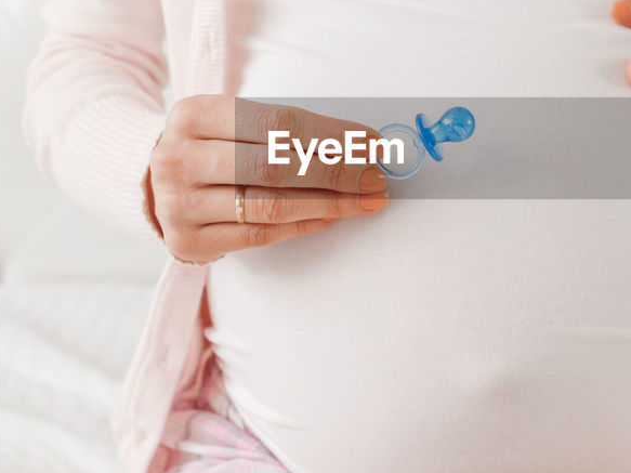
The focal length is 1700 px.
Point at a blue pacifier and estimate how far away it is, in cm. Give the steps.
Location: (429, 139)
Endpoints: (377, 166), (471, 114)
Apparent size = sqrt((471 - 377)**2 + (166 - 114)**2) = 107 px
Actual size ~ 5.2 cm
Depth = focal length * actual size / apparent size = 1700 * 5.2 / 107 = 82.6 cm
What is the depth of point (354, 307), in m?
0.826
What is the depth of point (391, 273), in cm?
82.1
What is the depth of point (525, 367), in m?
0.808
